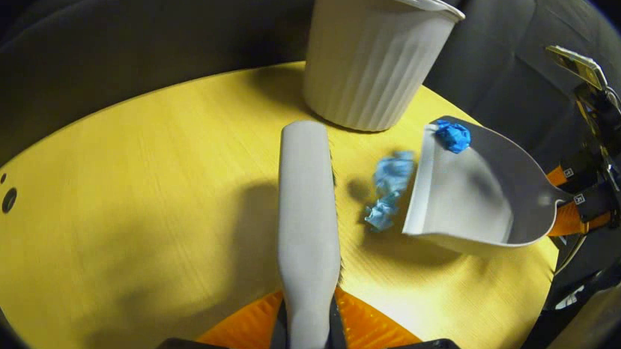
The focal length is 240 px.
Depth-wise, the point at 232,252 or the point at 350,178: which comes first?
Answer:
point at 232,252
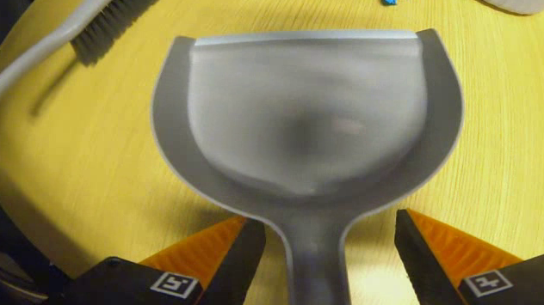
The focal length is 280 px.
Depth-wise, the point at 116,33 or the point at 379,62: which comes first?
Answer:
point at 379,62
